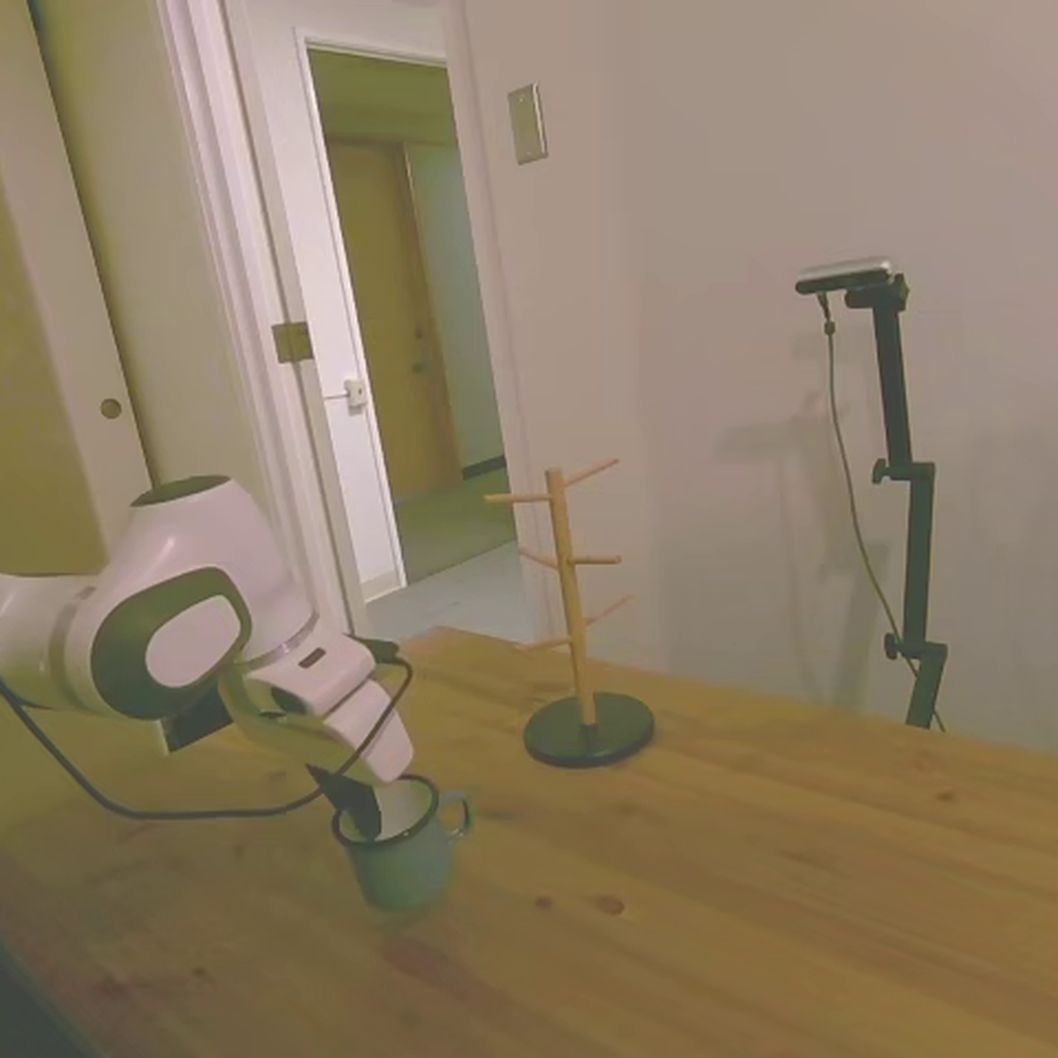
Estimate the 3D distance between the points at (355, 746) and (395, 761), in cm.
3.8
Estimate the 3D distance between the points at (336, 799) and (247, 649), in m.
0.184
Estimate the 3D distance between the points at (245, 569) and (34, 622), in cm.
13.6
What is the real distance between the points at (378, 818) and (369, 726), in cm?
16.2
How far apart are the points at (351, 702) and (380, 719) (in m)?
0.026
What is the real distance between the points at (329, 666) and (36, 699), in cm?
19.5
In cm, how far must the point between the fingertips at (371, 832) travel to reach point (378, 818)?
1.7
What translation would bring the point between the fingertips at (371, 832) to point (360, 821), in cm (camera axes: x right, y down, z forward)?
-0.4, -1.8, -2.4
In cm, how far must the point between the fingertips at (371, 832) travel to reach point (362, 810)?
3.7
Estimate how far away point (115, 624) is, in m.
0.535
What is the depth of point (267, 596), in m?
0.629
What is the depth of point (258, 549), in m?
0.623
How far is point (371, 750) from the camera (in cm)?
63.7
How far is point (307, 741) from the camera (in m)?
0.688
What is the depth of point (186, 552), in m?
0.583
